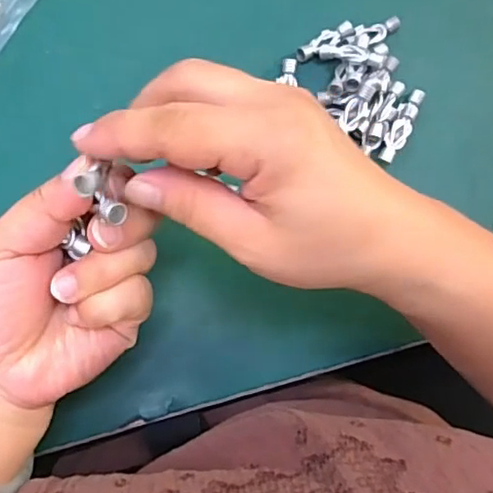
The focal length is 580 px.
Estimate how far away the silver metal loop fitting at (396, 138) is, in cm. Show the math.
Edge pixels: (408, 118), (384, 162)
Actual span ≈ 2.9 cm
Span in pixels = √((408 − 384)² + (162 − 118)²) = 50 px
Depth = focal length × actual span / span in pixels = 580 × 2.9 / 50 = 33.6 cm
